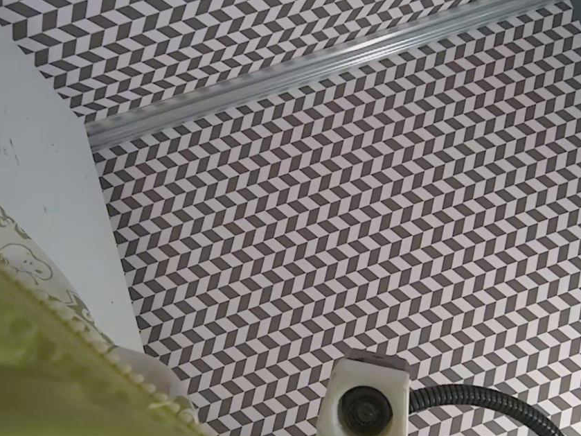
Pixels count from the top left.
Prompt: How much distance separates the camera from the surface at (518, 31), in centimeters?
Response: 94.5 cm

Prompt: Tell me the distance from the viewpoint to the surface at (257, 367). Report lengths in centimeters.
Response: 75.7 cm

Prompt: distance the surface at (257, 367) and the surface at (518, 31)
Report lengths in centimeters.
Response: 76.2 cm

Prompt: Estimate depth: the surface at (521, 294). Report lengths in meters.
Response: 0.793 m

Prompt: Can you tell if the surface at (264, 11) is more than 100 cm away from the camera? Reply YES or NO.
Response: NO

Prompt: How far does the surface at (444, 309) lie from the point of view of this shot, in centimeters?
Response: 78.5 cm

